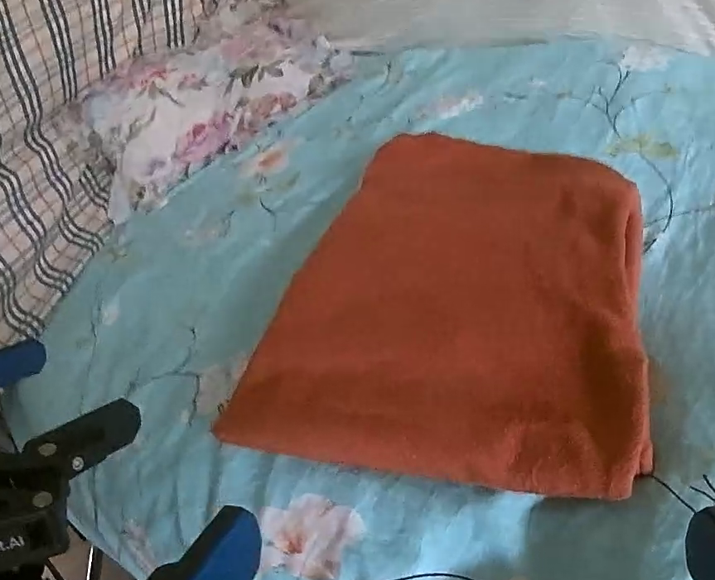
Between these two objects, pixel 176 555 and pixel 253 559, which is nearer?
pixel 253 559

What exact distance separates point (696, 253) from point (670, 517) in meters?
0.219

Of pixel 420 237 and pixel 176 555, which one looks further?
pixel 420 237

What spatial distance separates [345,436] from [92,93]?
2.260ft

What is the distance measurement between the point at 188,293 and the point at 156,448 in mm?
181

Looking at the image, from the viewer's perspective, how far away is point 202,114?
714 millimetres

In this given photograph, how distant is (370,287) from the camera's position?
332 mm

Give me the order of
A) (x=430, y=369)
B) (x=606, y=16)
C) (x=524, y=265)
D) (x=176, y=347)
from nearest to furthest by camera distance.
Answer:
(x=430, y=369), (x=524, y=265), (x=176, y=347), (x=606, y=16)

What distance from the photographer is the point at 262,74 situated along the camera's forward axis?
2.446 feet

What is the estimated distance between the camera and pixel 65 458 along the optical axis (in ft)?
0.503

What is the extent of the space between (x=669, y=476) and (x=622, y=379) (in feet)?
0.175

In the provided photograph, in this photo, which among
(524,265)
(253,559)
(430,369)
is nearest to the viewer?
(253,559)

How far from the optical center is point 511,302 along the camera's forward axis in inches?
11.25

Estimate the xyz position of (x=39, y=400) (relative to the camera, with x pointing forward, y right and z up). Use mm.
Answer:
(456, -343, -97)

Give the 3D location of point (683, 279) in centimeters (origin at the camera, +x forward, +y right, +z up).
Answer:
(29.7, 21.9, 1.3)

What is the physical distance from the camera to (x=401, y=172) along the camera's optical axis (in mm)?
454

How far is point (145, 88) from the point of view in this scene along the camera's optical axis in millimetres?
687

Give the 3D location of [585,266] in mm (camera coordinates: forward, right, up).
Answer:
(283, 134, 16)

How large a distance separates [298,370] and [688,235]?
0.989 ft

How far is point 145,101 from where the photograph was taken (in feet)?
2.243

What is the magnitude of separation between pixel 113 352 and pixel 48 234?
0.273 metres

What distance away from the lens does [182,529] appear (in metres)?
0.289

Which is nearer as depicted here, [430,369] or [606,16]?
[430,369]
